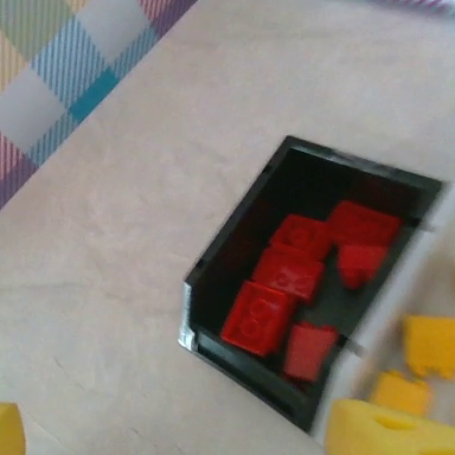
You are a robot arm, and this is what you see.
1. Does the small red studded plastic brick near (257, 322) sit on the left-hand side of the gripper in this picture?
No.
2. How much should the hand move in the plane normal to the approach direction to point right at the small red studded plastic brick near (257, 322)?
Right 6.4 cm; down 12.5 cm.
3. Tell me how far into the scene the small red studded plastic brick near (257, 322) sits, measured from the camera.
Approximately 34.0 cm.
